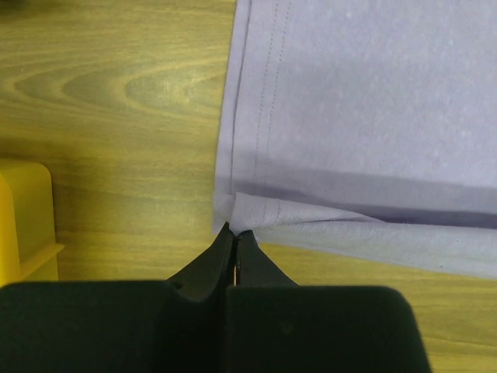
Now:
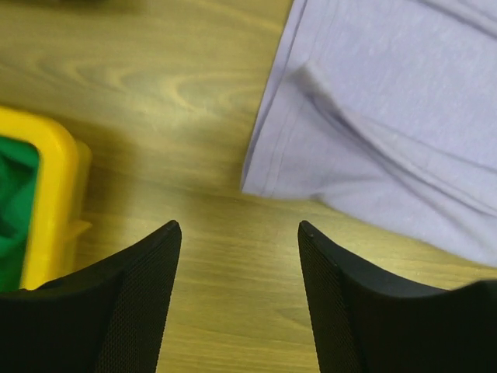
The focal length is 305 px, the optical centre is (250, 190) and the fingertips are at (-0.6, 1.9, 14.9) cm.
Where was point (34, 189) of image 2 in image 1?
out of view
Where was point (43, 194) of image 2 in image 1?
out of view
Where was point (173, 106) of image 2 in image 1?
[124, 110]
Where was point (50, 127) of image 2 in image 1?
out of view
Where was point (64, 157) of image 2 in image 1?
out of view
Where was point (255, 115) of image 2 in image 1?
[218, 108]
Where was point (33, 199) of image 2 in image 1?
out of view
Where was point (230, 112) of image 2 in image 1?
[187, 108]
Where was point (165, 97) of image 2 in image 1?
[115, 102]
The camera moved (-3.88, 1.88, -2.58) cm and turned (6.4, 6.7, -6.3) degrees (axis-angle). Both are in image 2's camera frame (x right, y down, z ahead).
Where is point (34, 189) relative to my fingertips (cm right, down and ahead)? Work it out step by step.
Match in image 1: out of view, so can't triangulate
Depth by eye ≈ 15.0 cm
Right of the camera ≈ -10.8 cm
Down from the camera ≈ 0.0 cm
From the fingertips = (right, down, depth) − fingertips = (-10.8, 0.0, 15.0) − (-0.6, 1.9, 14.9) = (-10.2, -1.9, 0.1) cm
Between the fingers? no
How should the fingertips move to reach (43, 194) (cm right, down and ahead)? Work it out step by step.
Match in image 1: out of view, so can't triangulate
Depth by eye ≈ 13.8 cm
Right of the camera = (x − centre x) × depth ÷ focal length = (43 − 250) × 13.8 ÷ 305 = -9.4 cm
Down from the camera = (y − centre y) × depth ÷ focal length = (194 − 190) × 13.8 ÷ 305 = 0.2 cm
From the fingertips = (right, down, depth) − fingertips = (-9.4, 0.2, 13.8) − (-0.6, 1.9, 14.9) = (-8.8, -1.7, -1.1) cm
Between the fingers? no
